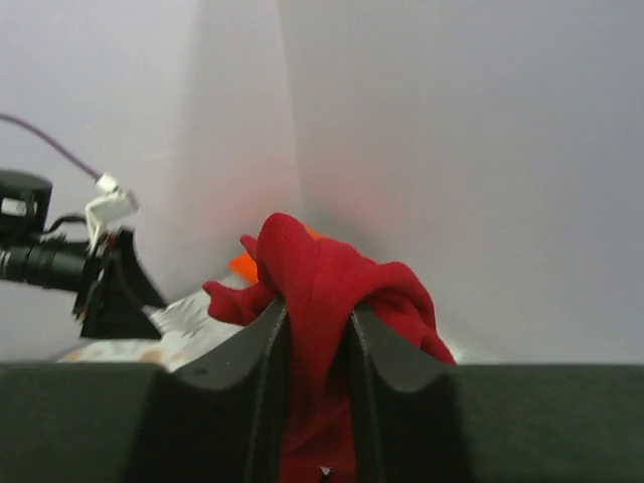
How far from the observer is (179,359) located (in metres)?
0.797

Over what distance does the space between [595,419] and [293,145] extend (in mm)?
987

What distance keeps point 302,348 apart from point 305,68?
2.663 feet

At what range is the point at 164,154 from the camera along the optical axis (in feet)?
2.587

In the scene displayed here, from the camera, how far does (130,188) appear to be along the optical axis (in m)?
0.774

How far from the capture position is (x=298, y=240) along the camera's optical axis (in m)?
0.131

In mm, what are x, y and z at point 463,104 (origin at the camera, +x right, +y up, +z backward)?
(203, 204, -565)

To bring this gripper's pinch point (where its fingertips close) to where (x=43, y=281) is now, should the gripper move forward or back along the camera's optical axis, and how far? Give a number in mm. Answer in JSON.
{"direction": "forward", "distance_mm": 252}

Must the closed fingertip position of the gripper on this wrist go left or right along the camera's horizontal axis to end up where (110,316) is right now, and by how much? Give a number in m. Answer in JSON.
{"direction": "left", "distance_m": 0.231}

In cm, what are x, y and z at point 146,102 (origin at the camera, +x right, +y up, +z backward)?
(-32.6, 26.7, -72.7)

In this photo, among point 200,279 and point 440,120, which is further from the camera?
point 200,279

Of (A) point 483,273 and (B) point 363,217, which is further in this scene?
(B) point 363,217

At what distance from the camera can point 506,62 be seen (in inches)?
19.40

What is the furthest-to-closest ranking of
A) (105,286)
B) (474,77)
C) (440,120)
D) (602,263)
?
(440,120) > (474,77) > (602,263) > (105,286)

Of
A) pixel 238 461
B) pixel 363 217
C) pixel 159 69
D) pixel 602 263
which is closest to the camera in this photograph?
pixel 238 461

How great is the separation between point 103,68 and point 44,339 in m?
0.541

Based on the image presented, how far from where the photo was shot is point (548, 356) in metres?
0.611

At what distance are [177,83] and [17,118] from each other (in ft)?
0.874

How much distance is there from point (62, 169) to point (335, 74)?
20.58 inches

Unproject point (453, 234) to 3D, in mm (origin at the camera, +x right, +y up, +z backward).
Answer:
(224, 19, -675)

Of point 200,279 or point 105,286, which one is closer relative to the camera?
point 105,286

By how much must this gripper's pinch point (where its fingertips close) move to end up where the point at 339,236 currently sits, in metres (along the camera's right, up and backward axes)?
(0.044, 0.041, -0.827)

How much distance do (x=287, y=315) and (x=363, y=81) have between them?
26.39 inches

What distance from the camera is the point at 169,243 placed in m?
0.878

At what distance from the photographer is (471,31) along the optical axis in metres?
0.513

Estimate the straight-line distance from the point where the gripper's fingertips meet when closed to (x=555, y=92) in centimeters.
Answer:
46.3

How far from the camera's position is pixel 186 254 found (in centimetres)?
91.6
